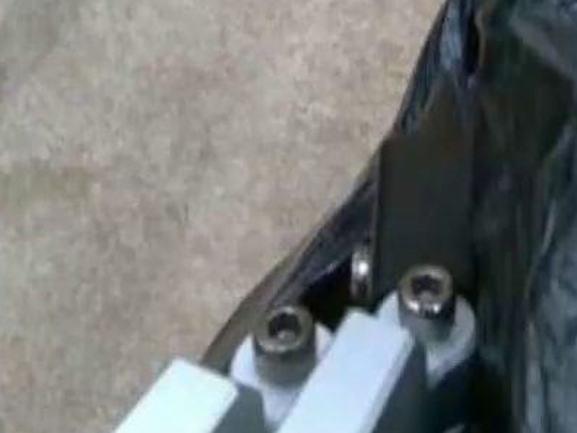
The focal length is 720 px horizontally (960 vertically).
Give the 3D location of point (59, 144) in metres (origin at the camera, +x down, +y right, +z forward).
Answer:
(-0.036, -0.142, 0.481)

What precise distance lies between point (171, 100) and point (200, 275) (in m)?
0.103

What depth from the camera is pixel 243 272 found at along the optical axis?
43.9cm

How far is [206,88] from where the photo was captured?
0.497 m

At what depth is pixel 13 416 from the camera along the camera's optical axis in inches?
16.19

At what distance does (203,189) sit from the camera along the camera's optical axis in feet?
1.521

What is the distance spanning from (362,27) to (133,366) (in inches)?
9.21

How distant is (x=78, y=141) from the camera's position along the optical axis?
48.2 centimetres

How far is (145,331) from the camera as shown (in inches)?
16.80

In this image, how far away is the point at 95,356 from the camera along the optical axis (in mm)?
423

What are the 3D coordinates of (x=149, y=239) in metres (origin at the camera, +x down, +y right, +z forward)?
(0.009, -0.080, 0.451)

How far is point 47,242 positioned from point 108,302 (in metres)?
0.049

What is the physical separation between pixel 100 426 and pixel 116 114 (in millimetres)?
157

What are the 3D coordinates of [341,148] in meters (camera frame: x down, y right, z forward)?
(-0.034, 0.035, 0.472)

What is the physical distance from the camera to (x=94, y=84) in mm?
501

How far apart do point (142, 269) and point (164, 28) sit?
145mm

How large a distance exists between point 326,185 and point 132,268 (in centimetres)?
12.1

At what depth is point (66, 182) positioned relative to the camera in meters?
0.470
